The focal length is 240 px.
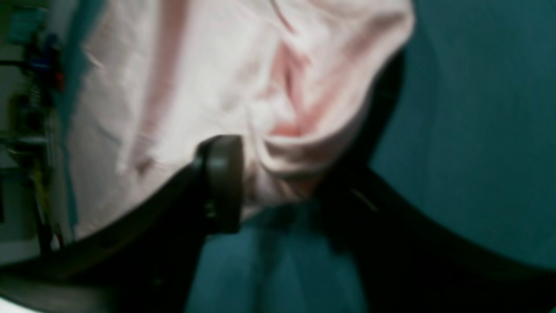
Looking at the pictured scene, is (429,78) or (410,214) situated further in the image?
(429,78)

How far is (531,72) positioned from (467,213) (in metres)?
0.049

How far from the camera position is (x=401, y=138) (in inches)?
3.88

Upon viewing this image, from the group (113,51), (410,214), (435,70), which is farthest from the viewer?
(113,51)

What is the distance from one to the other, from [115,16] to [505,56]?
41.3cm

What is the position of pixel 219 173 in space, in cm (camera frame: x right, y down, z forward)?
(-2.1, 0.6, 8.6)

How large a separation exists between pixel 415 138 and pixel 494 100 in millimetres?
27

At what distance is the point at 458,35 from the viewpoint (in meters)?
0.085

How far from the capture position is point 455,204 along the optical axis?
0.286 ft

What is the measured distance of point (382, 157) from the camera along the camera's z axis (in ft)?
0.337

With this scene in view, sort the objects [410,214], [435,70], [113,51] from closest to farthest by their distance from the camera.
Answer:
[410,214]
[435,70]
[113,51]

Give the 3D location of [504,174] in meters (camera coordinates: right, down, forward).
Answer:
(0.075, 0.006, 0.078)

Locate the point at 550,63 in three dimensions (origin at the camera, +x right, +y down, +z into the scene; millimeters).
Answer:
(82, -28, 70)

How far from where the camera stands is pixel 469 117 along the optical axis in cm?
8.4

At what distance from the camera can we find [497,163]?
0.079 meters

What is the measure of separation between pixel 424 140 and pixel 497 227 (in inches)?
1.47

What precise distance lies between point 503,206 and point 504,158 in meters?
0.016

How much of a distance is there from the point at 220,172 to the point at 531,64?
4.20 inches

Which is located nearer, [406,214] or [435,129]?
[406,214]

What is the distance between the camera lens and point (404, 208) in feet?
0.213

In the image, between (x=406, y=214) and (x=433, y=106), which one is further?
(x=433, y=106)

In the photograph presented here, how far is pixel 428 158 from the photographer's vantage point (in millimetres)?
93

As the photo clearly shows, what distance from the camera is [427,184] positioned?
0.093 m
